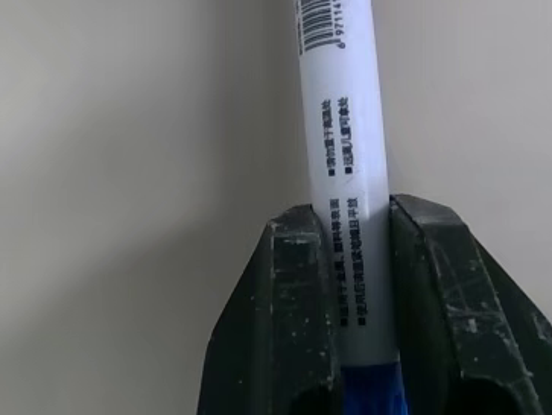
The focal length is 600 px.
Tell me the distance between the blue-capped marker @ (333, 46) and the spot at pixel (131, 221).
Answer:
6.0cm
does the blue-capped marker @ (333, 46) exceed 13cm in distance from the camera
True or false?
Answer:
false
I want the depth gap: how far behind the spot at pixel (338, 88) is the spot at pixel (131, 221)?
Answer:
3.5cm
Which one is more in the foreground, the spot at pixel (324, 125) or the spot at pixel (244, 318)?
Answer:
the spot at pixel (244, 318)
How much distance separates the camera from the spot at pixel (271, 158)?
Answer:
12.5cm
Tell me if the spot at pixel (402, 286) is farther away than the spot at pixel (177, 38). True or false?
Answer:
false
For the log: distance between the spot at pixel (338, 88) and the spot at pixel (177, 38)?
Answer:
5.3cm
